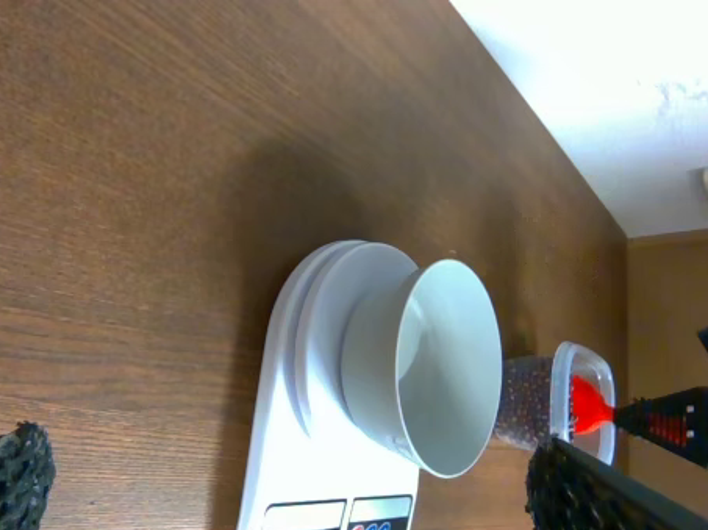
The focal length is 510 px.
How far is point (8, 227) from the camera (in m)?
0.206
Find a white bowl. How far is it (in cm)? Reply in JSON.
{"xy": [421, 361], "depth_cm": 33.4}
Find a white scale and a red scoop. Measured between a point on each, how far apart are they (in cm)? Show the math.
White scale: at (332, 485), depth ≈ 29.8 cm
Red scoop: at (591, 413), depth ≈ 50.6 cm
Offset across the image ≈ 27.4 cm
Depth offset = 50.6 - 29.8 = 20.8 cm
Total distance = √(offset across the image² + depth offset²) = √(27.4² + 20.8²) = 34.4 cm
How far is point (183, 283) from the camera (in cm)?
26.2
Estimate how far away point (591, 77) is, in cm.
57.7
